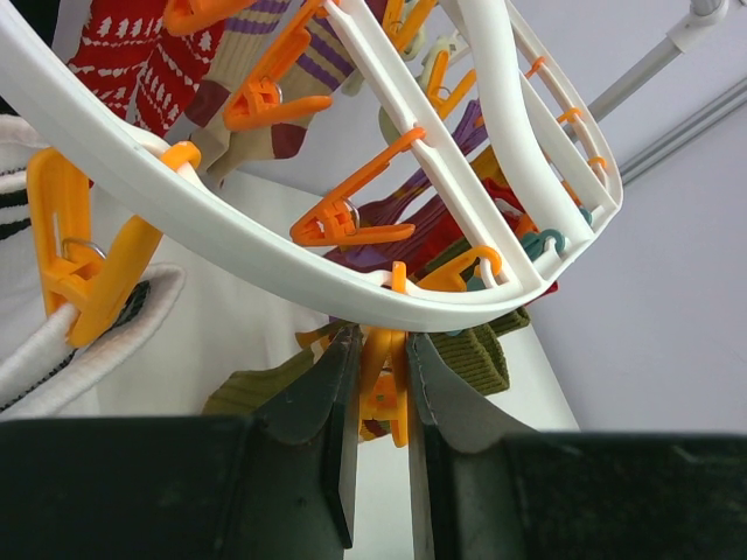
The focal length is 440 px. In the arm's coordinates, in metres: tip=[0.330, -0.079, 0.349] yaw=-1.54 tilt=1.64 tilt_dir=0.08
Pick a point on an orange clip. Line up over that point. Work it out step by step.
Orange clip: at (385, 391)
Going straight down, the gripper lands at: (105, 529)
Error right in the image ≈ 0.004 m
Error up in the image ≈ -0.025 m (as if seen from straight overhead; perspective puts the point's pixel above the landing spot)
Image right, in the arm's axes = (cos(yaw), sin(yaw)) = (cos(-1.54), sin(-1.54)) = (0.031, -1.000)
Image up, in the arm's axes = (-sin(yaw), cos(yaw)) = (1.000, 0.031)
Move = error right × image right + error up × image up = 0.004 × (0.031, -1.000) + (-0.025) × (1.000, 0.031) = (-0.025, -0.005) m
New position = tip + move = (0.330, -0.079) + (-0.025, -0.005) = (0.305, -0.084) m
Distance to move = √((-0.025)² + (-0.005)²) = 0.025 m
Lined up already (within 0.02 m)? 0.025 ≥ 0.02, so no
